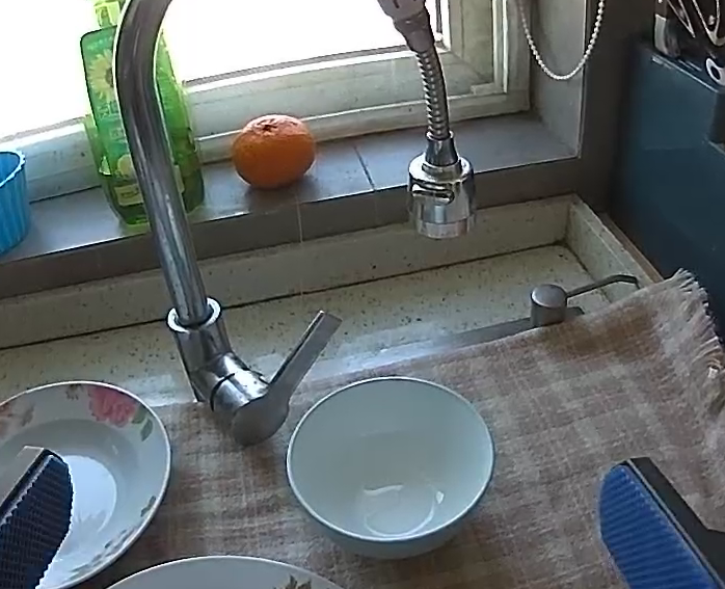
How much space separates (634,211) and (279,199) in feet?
1.08

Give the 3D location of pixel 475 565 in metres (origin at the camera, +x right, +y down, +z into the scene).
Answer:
(0.065, 0.154, 0.338)

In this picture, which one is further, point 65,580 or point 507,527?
point 507,527

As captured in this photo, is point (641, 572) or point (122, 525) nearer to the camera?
point (641, 572)

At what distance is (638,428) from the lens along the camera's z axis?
1.306 feet

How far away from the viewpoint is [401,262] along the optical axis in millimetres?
591

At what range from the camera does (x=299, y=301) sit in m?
0.58

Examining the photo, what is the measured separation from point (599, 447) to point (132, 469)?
0.30 metres

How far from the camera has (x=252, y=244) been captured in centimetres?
56.3

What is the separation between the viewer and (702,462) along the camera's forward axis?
37.1 cm

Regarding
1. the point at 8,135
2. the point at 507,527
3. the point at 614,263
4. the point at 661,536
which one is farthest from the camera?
the point at 8,135

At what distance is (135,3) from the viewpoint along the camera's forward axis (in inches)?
11.27

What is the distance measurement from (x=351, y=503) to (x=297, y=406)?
9.8 centimetres

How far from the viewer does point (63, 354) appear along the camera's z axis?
54.7cm

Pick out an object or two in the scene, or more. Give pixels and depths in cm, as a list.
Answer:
- chrome faucet (159, 201): 35.3 cm
- pale blue bowl (390, 466): 37.8 cm
- deep flowered plate (109, 461): 40.6 cm
- knife block (706, 181): 44.3 cm

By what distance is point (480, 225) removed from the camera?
0.58 m

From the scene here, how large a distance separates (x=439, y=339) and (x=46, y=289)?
35.8 centimetres

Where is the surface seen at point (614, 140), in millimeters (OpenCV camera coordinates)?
(243, -145, 570)
